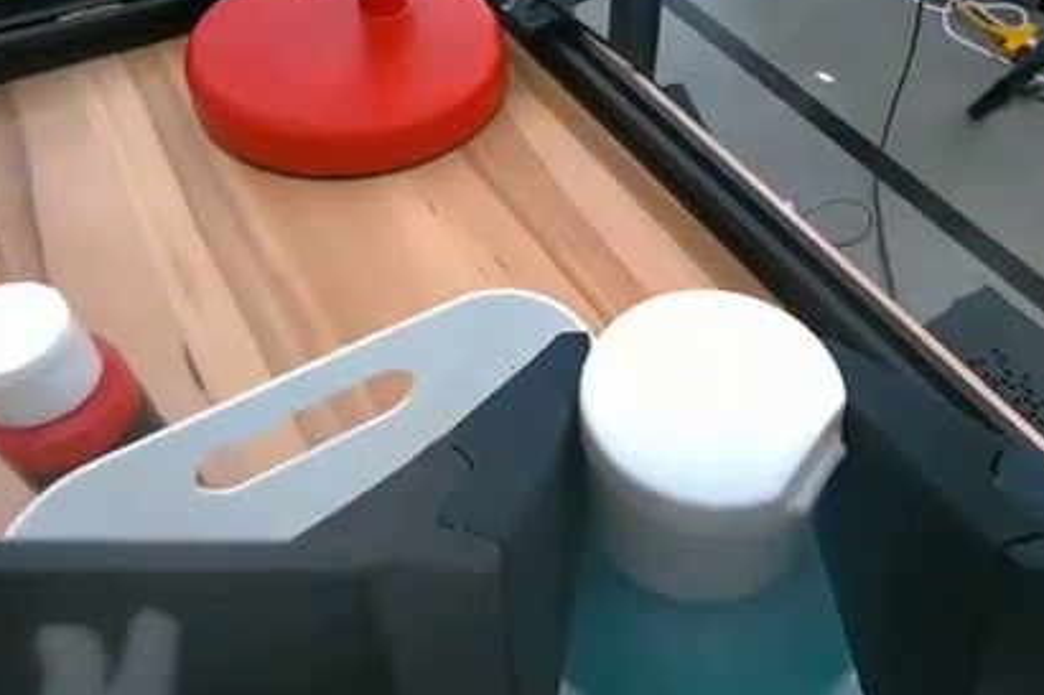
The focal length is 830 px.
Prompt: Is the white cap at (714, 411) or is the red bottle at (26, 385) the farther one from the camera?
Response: The red bottle.

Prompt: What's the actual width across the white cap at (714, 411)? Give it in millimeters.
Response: 26 millimeters.

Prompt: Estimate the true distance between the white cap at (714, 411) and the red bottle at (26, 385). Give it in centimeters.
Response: 17.2 centimeters.

